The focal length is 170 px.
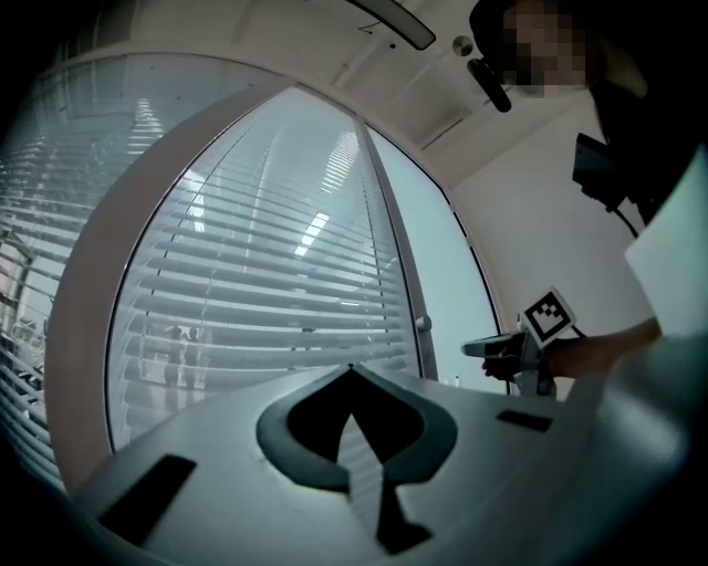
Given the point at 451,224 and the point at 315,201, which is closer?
the point at 315,201

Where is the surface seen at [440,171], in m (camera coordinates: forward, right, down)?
(1.689, 1.083, -1.368)

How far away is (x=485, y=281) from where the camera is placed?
898 millimetres

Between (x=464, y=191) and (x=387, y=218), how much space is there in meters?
1.551

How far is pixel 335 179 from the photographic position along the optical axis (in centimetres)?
34.1

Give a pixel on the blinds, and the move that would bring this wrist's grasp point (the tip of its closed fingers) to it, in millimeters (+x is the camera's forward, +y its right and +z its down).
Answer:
[256,289], offset (63, -117, -46)

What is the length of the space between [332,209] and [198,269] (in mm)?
236

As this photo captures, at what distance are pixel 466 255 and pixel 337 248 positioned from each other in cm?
93.2

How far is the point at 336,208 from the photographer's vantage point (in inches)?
11.99

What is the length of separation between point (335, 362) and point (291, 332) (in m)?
0.067

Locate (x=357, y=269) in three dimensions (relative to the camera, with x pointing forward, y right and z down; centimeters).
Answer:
(27.7, 0.8, -2.2)

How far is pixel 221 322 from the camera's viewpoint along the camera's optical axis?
14.0cm

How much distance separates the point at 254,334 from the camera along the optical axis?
6.14 inches

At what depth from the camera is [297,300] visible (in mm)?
198

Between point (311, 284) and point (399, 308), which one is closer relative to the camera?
point (311, 284)

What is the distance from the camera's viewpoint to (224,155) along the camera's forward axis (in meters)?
0.191

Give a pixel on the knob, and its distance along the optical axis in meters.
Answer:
(420,324), 0.278 meters

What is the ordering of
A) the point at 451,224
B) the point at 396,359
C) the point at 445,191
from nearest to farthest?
the point at 396,359
the point at 451,224
the point at 445,191

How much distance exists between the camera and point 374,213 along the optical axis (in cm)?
36.8
